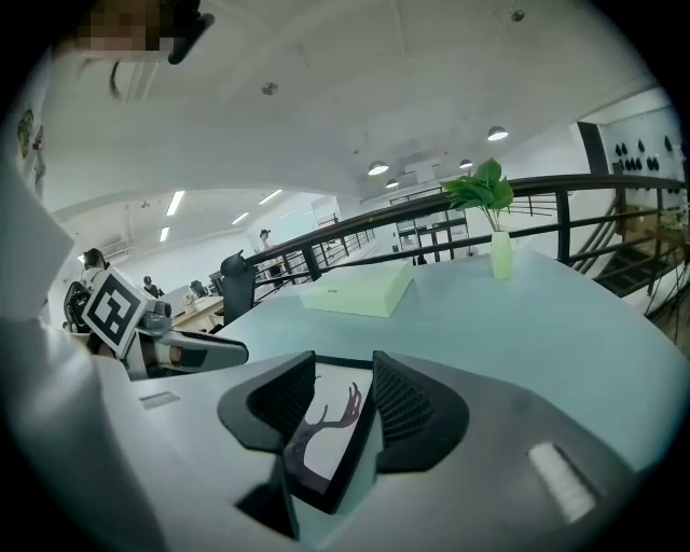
Estimate the camera's range to the spot at (428, 281). Roughly is fine. 460 mm.
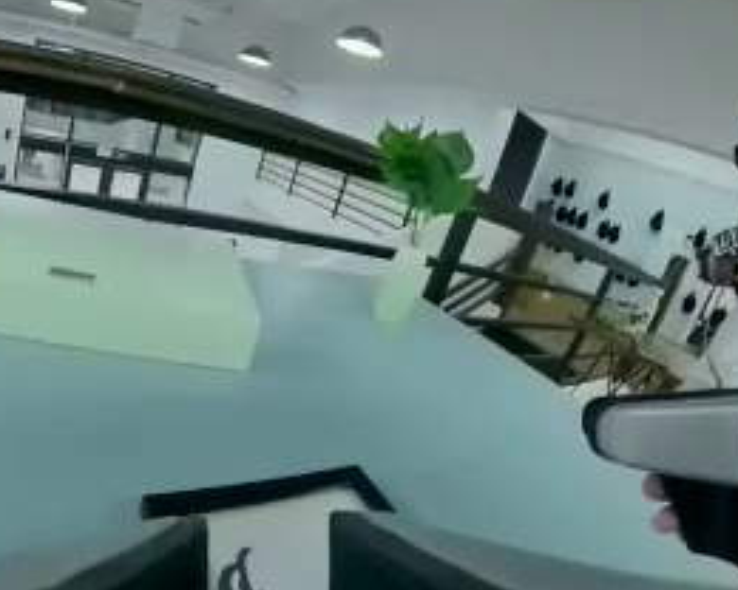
Estimate the camera's range to the spot at (398, 347). Roughly is fine. 580 mm.
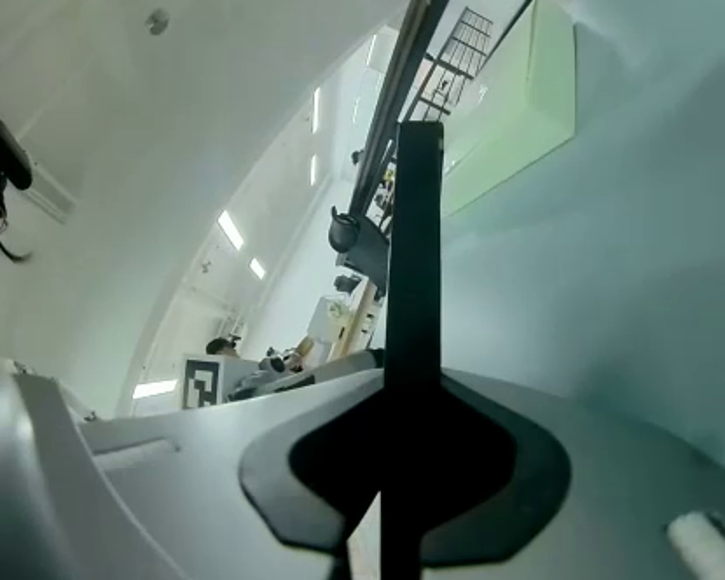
Estimate the camera's range to the spot at (631, 406). Roughly is fine. 78 mm.
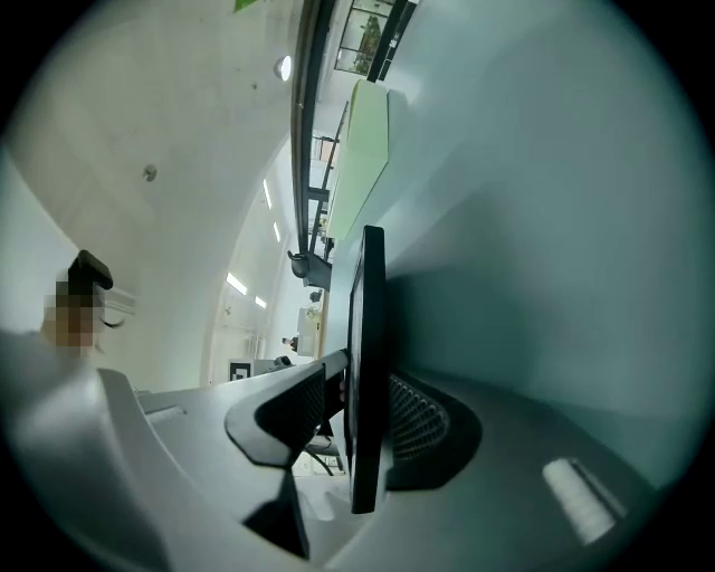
Estimate the camera's range to the spot at (474, 326). Roughly is fine. 61 mm.
